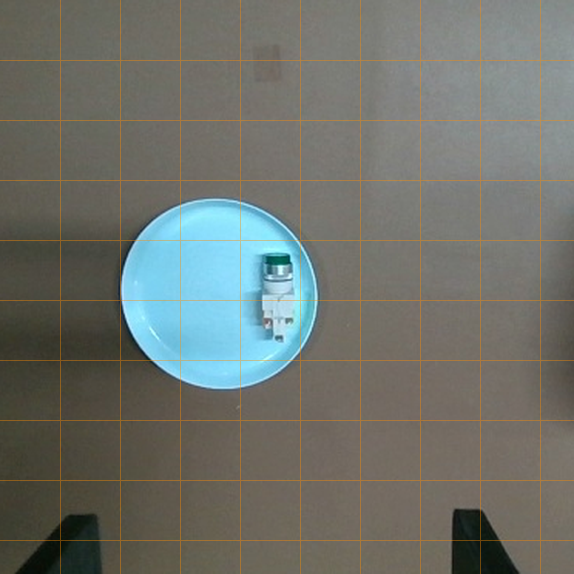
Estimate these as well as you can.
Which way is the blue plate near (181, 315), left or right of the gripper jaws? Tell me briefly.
Left for the blue plate near (181, 315).
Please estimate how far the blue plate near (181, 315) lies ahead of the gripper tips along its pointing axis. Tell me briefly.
Roughly 42 centimeters.
